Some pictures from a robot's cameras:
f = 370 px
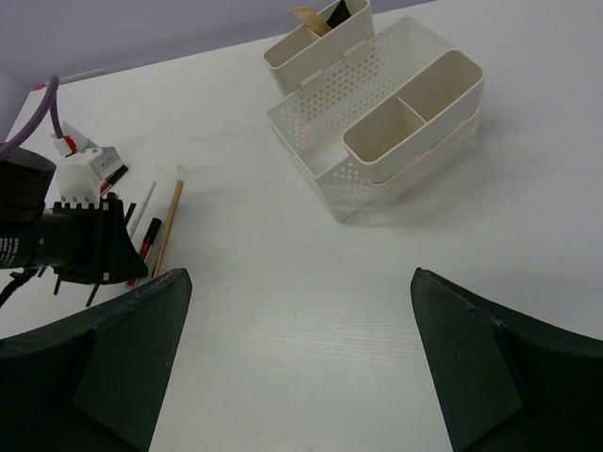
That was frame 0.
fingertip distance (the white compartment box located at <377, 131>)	22.9 cm
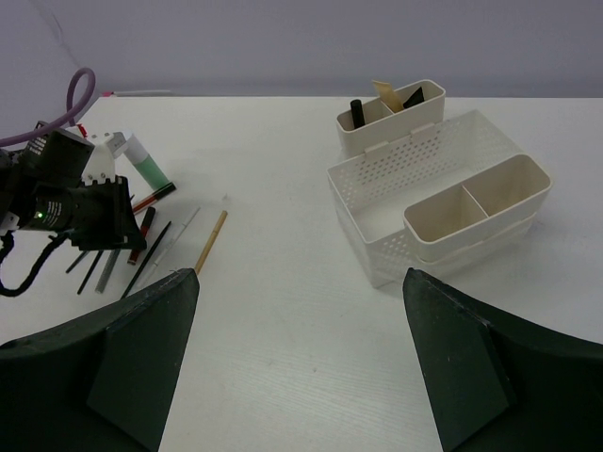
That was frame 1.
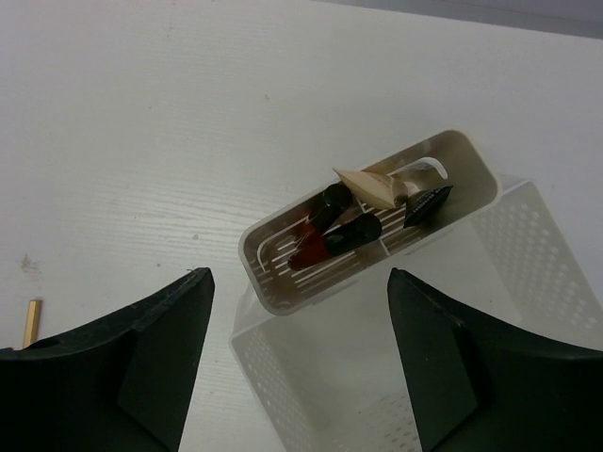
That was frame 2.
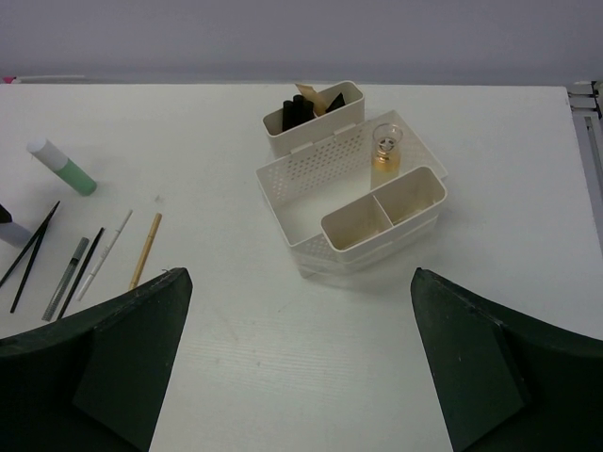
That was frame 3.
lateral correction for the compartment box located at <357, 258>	right
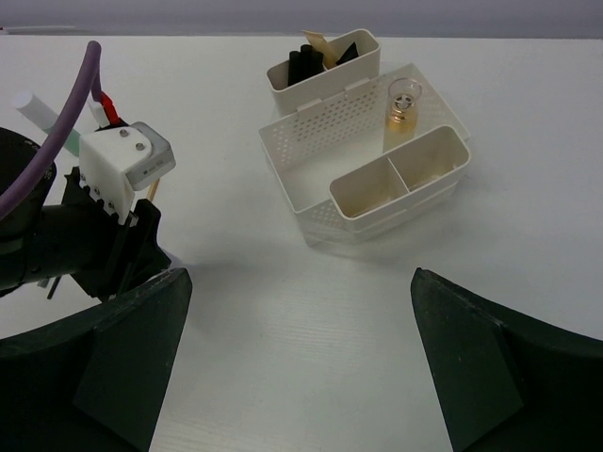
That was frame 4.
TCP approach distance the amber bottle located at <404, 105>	27.9 cm
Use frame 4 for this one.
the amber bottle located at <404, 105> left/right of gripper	right
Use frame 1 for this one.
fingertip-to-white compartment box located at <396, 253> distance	24.7 cm
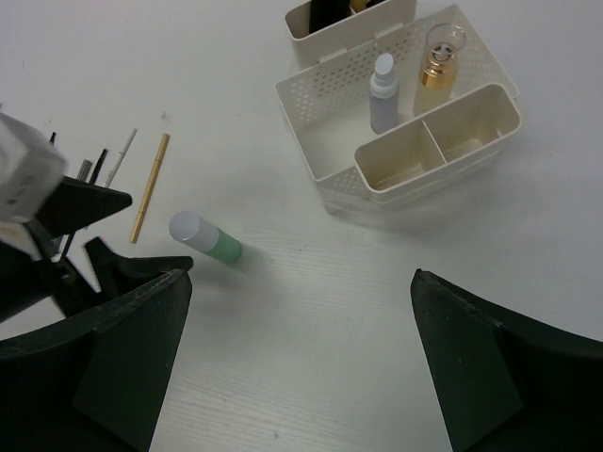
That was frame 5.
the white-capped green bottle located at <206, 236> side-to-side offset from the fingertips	left by 8.7 cm
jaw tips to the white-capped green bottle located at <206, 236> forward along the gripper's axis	13.6 cm
